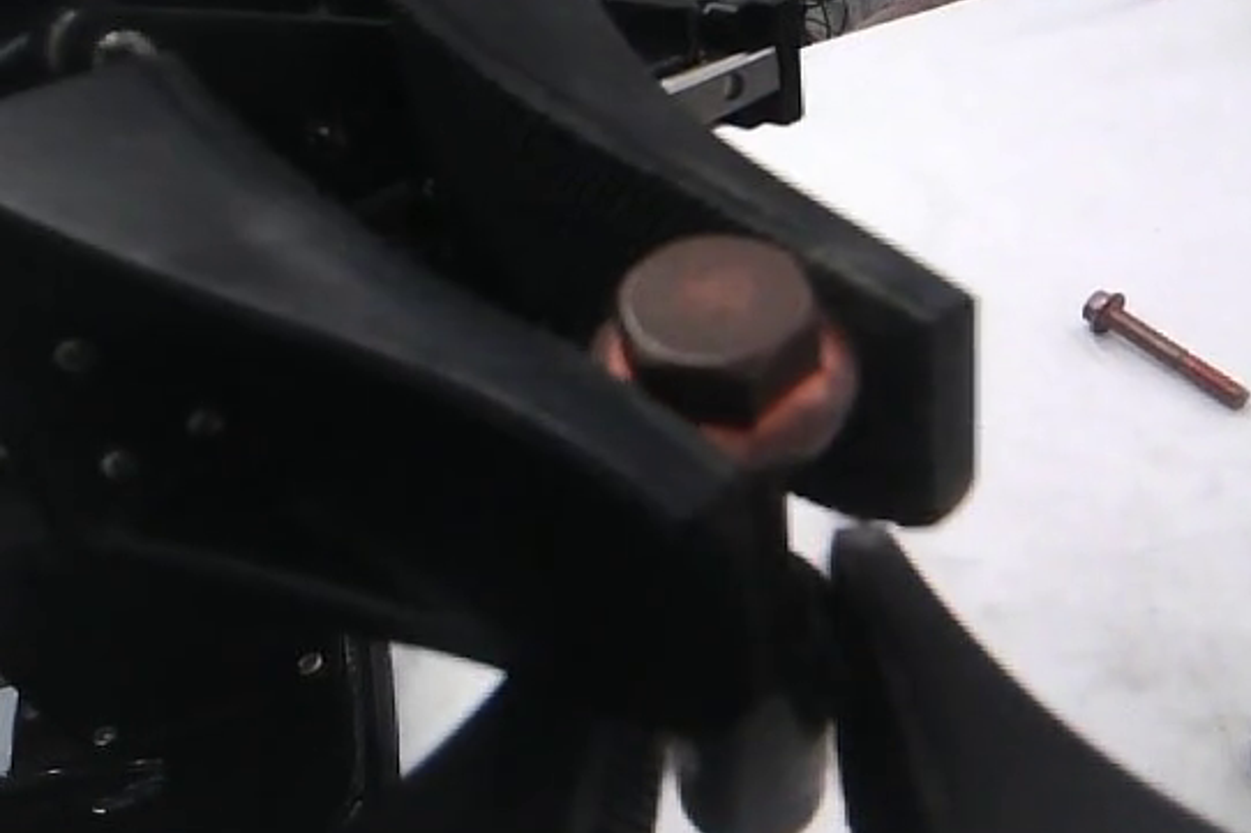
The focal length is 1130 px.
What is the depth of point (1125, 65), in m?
0.65
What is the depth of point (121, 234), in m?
0.09
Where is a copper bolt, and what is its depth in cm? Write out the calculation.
Position in the image: (1104, 312)
Opposite edges: (1089, 302), (1248, 391)
Size in the image = √((1248 − 1089)² + (391 − 302)²) = 182 px
Real size ≈ 7.1 cm
Depth = focal length × real size ÷ size in the image = 1130 × 7.1 ÷ 182 = 44.1 cm
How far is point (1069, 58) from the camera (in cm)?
66.4
